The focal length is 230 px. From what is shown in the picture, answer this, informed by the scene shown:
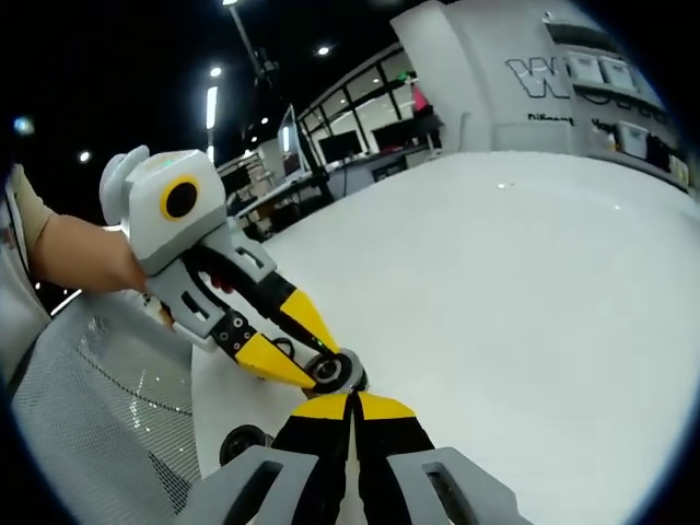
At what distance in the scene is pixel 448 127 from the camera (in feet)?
5.343

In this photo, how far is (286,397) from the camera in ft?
0.486

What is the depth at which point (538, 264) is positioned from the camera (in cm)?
16.4

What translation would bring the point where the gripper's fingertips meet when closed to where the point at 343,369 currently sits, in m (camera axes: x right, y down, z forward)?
(-0.009, -0.007, 0.005)

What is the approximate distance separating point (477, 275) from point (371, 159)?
2028 millimetres

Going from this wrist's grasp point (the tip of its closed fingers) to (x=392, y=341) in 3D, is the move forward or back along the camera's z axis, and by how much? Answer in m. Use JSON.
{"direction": "forward", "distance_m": 0.037}

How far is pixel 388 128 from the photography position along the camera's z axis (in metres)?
2.537

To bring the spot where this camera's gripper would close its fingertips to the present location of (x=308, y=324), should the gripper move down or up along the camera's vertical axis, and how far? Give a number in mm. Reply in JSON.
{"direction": "up", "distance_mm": 33}

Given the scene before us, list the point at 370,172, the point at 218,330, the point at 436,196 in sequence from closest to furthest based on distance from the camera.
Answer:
the point at 218,330 → the point at 436,196 → the point at 370,172

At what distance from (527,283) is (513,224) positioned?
12.2 centimetres

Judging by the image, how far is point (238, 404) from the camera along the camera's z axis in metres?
0.153

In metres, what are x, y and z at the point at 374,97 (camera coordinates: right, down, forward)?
(0.320, -2.663, 2.670)

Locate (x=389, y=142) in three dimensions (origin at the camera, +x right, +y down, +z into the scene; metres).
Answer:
(0.475, -1.735, 2.601)

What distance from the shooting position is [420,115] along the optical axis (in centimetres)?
178.2

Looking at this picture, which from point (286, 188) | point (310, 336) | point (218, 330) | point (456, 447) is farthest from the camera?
point (286, 188)

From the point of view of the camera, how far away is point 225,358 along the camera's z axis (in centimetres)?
21.1

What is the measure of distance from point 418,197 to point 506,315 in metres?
0.361

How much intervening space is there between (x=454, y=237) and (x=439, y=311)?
0.126 m

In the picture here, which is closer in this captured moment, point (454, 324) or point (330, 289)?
point (454, 324)

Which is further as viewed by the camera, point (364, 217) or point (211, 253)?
point (364, 217)

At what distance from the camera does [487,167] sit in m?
0.518

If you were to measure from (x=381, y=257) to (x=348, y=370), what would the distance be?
6.77 inches

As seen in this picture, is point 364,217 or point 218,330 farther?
point 364,217

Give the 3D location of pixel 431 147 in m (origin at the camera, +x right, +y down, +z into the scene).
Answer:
(0.764, -1.270, 1.910)

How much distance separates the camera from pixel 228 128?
277.2 cm

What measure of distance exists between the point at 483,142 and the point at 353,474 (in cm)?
201.9

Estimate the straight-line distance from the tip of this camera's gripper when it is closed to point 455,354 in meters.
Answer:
0.063
